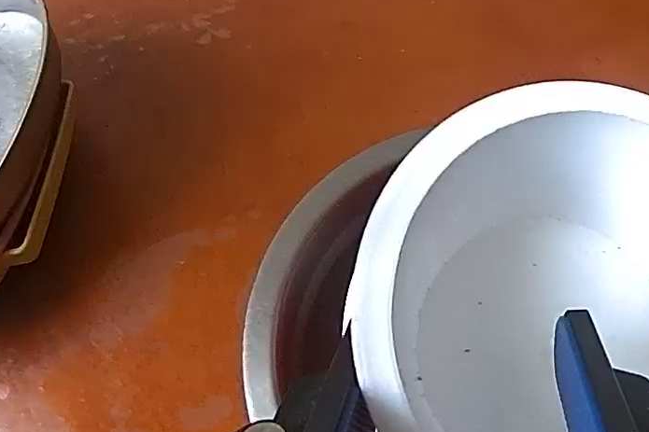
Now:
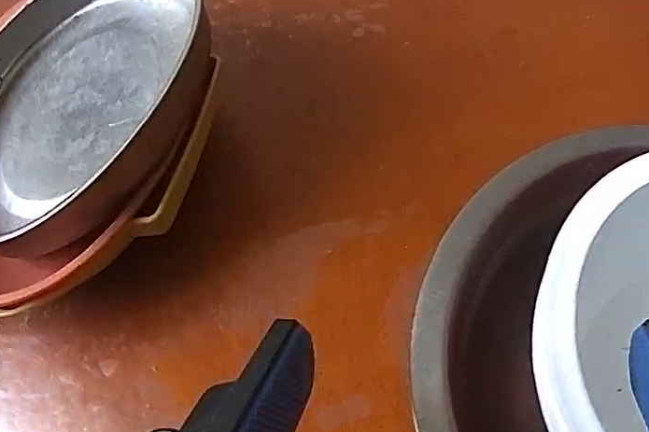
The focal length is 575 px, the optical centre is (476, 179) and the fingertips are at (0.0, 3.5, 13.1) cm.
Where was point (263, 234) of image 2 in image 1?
[124, 250]
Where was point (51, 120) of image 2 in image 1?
out of view
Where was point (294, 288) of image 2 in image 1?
[153, 301]
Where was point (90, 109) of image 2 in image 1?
out of view
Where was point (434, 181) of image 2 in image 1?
[276, 183]
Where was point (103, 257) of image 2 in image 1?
out of view
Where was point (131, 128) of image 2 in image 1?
out of view
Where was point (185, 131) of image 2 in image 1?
[43, 159]
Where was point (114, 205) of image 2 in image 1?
out of view
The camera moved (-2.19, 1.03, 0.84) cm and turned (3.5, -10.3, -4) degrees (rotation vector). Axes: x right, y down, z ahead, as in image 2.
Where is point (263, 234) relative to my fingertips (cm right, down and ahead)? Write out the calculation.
Same point in image 1: (124, 250)
Lens distortion: too large to triangulate
Depth ~ 18.7 cm
Right of the camera ~ -7.3 cm
Down from the camera ~ 1.9 cm
From the fingertips = (right, down, depth) - fingertips = (-7.3, 1.9, 18.7) - (0.0, 3.5, 13.1) = (-7.3, -1.6, 5.6) cm
If I closed now, would that point be between the fingertips? no
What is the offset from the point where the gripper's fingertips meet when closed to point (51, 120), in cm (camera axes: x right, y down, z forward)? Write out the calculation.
Same point in image 1: out of view, so can't triangulate
Depth ~ 18.1 cm
Right of the camera ~ -16.8 cm
Down from the camera ~ -2.3 cm
From the fingertips = (right, down, depth) - fingertips = (-16.8, -2.3, 18.1) - (0.0, 3.5, 13.1) = (-16.8, -5.8, 5.0) cm
If I closed now, would that point be between the fingertips? no
